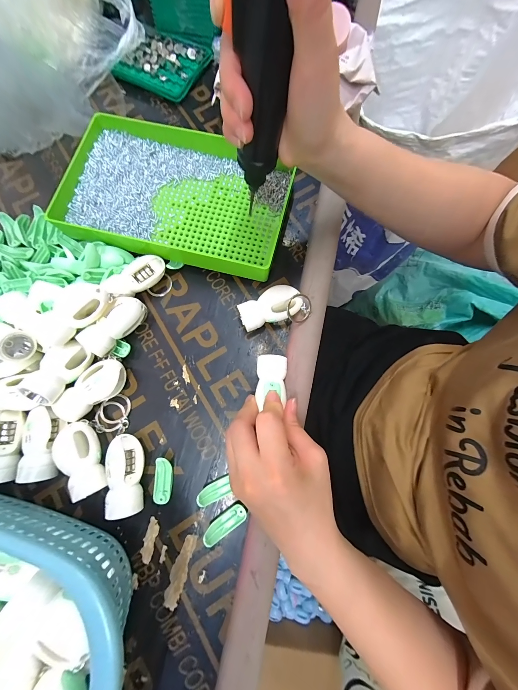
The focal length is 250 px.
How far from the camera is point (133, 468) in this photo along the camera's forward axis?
230 millimetres

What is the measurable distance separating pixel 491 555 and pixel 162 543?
0.262 meters

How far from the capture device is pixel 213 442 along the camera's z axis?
252 millimetres

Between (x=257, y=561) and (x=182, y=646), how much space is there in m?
0.094

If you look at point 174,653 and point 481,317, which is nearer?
point 174,653

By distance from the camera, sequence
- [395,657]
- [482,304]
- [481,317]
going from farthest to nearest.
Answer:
1. [481,317]
2. [482,304]
3. [395,657]

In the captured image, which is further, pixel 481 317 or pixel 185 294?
pixel 481 317

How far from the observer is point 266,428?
184mm

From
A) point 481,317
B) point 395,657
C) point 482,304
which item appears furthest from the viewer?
point 481,317

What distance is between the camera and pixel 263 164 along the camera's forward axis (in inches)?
8.38

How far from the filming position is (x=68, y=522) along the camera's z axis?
21.5 centimetres

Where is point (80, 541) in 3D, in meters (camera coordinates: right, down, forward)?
(-0.135, 0.149, 0.191)

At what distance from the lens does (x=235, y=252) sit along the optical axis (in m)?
0.284

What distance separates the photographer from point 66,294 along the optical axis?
0.239 m

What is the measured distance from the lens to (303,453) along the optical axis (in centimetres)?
20.0

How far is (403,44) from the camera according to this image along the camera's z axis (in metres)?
0.449

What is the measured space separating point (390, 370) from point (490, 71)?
0.543 m

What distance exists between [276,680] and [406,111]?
4.395ft

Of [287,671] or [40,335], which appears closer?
[40,335]

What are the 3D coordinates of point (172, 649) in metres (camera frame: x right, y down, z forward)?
(-0.073, 0.258, 0.214)

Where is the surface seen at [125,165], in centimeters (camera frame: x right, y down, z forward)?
(-15.6, -20.9, 29.4)

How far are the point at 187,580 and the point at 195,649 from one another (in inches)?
2.01

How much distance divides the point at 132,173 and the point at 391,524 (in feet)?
1.654
